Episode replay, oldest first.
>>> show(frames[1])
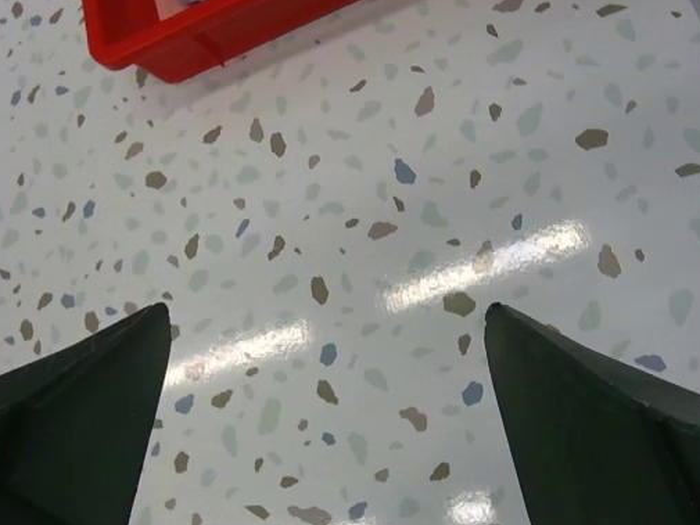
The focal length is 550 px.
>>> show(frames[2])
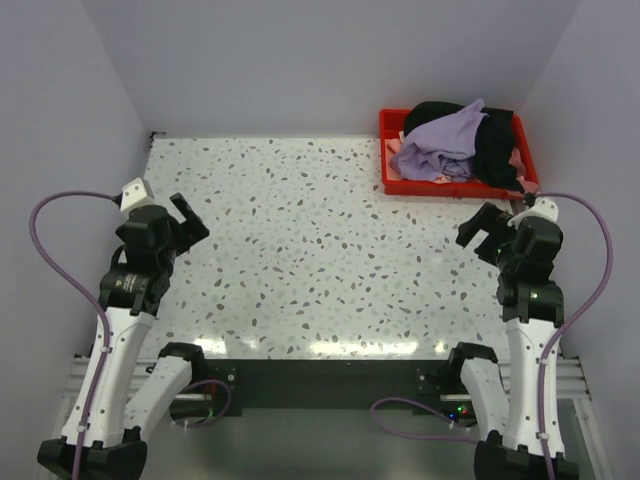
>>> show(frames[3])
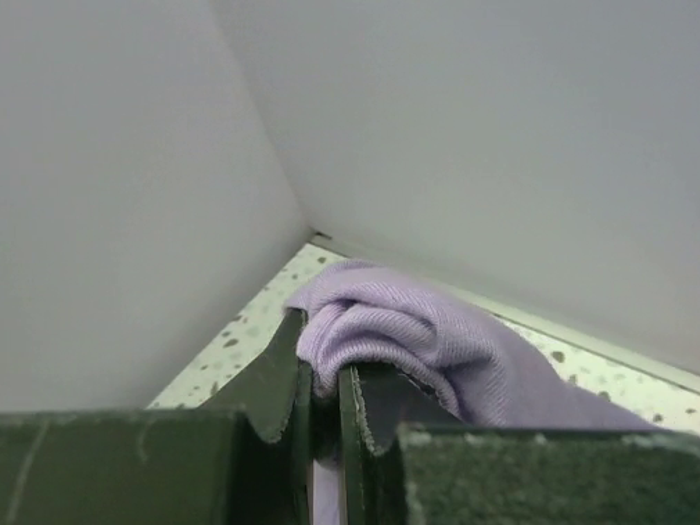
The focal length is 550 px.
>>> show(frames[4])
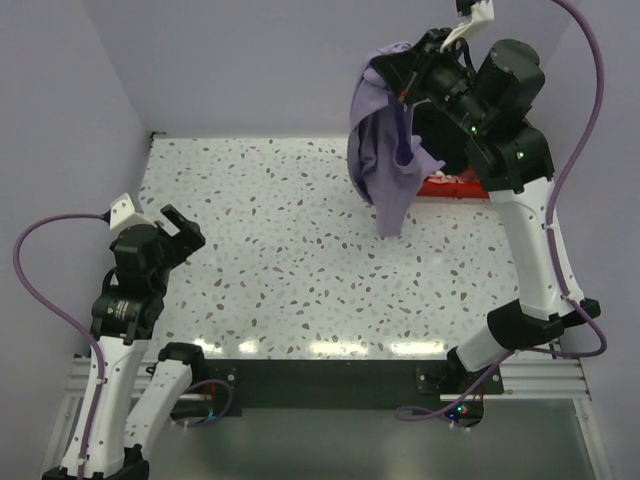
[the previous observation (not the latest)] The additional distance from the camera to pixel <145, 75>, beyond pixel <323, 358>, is 65 cm.
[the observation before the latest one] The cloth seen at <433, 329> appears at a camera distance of 11 cm.
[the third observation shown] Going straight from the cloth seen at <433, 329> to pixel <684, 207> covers 53 cm.
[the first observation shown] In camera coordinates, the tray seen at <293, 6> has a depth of 40 cm.
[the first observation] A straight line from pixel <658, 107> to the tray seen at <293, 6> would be 26 cm long.
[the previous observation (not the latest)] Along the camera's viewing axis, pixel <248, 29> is 78 cm out.
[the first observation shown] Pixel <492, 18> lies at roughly 38 cm from the camera.
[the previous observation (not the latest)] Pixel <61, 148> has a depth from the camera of 70 cm.
